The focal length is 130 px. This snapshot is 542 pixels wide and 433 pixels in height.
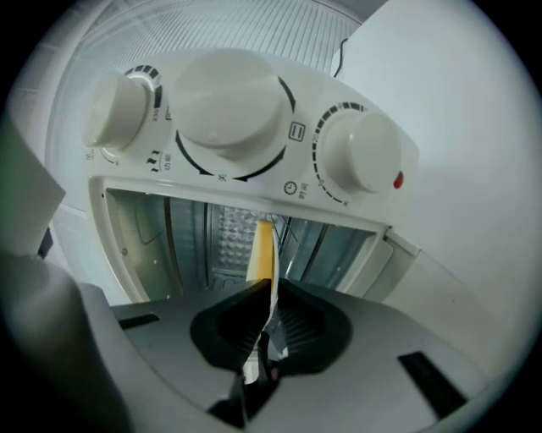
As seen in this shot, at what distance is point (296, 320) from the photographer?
0.234ft

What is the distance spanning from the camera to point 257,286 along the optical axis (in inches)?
3.50

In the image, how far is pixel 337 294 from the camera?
70mm
